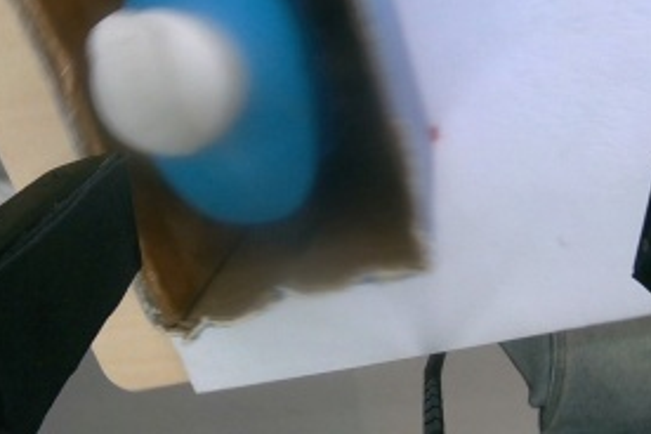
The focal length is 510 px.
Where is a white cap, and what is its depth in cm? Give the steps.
Position in the image: (166, 76)
Edges: (90, 82), (246, 82)
Size in pixels = 246 − 90 = 156 px
True size ≈ 3.4 cm
Depth = focal length × true size / size in pixels = 510 × 3.4 / 156 = 11.1 cm
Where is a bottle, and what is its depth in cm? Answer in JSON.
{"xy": [201, 57], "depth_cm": 11.1}
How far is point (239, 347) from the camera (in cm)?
36.3
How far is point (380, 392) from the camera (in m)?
1.149
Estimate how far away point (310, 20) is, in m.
0.150
